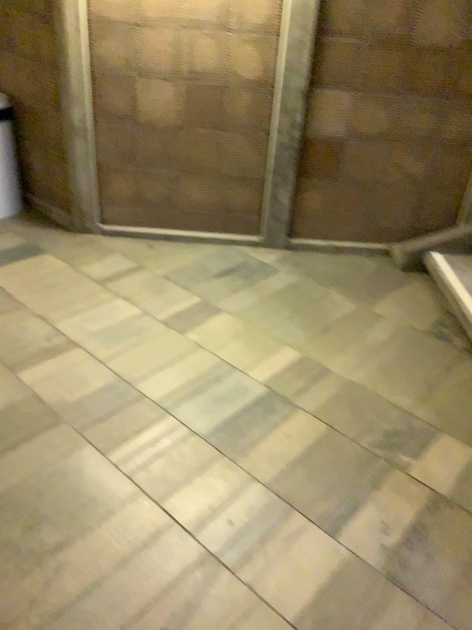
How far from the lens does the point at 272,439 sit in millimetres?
1988

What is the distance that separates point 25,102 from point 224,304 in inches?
73.5

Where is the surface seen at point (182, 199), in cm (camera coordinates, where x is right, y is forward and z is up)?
(-33, 329, 71)

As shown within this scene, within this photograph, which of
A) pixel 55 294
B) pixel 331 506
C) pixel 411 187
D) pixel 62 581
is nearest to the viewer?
pixel 62 581

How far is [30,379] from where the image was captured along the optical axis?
2162mm

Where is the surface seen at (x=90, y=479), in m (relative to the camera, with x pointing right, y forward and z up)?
(-0.48, 1.77, -0.54)

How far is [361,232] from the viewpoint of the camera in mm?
3350

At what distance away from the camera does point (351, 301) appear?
2.90m

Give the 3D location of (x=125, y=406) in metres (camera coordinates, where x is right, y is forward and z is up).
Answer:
(-0.43, 2.08, -0.36)

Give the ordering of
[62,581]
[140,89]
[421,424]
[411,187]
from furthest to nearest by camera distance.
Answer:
[411,187] > [140,89] > [421,424] > [62,581]

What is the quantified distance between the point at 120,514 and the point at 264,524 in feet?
1.48

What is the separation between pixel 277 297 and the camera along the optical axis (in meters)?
2.89

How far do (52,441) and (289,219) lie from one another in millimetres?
2018

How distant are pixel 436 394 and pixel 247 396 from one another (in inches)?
32.1

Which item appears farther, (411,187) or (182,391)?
(411,187)

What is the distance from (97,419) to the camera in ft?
6.59

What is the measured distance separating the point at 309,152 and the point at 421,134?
0.64 metres

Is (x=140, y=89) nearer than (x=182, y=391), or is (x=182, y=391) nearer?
(x=182, y=391)

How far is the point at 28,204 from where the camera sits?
3.64m

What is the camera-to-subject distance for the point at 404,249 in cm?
334

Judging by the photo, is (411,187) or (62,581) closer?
(62,581)

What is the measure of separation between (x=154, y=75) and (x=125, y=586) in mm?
2503

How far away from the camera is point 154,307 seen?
2719 mm
